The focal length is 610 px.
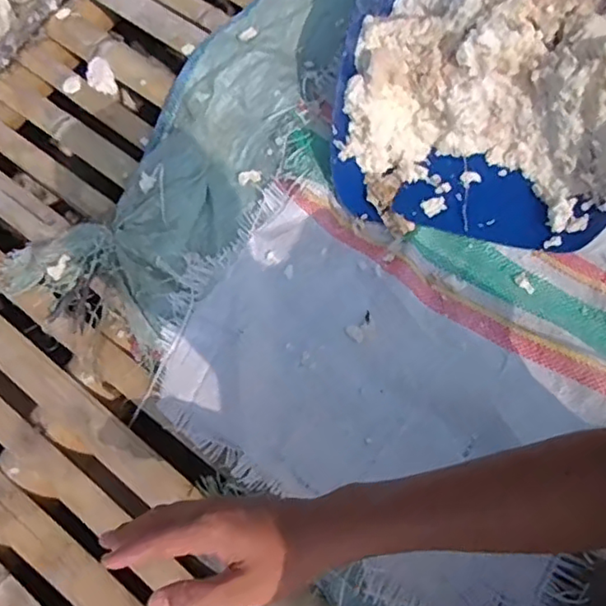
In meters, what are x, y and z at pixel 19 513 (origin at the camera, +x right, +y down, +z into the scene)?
(-0.289, 0.221, 0.647)

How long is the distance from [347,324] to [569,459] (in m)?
0.308

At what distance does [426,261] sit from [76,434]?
0.417 metres

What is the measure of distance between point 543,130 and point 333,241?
25.4cm

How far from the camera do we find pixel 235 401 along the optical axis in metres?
0.605

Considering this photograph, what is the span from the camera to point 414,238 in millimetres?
650

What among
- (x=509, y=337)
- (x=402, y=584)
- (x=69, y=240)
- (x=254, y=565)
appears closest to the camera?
(x=254, y=565)

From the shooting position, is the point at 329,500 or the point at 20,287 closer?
the point at 329,500

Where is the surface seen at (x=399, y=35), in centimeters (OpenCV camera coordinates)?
(10.8, -28.1, 65.9)

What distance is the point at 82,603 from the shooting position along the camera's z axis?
0.603m

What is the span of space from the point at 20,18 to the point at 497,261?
2.321ft

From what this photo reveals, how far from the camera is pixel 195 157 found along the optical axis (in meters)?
0.718

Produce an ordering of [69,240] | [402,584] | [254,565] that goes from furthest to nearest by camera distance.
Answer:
[69,240], [402,584], [254,565]

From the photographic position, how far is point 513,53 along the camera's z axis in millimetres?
623

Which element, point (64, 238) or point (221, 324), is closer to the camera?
point (221, 324)

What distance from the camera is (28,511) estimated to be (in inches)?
25.47

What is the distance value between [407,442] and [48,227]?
48.9 centimetres

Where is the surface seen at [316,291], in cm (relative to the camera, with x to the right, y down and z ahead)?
(1.9, -0.9, 65.8)

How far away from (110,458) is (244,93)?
451mm

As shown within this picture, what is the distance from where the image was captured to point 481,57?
608mm

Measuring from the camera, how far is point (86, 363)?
0.697 metres

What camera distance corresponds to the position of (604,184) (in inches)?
23.11
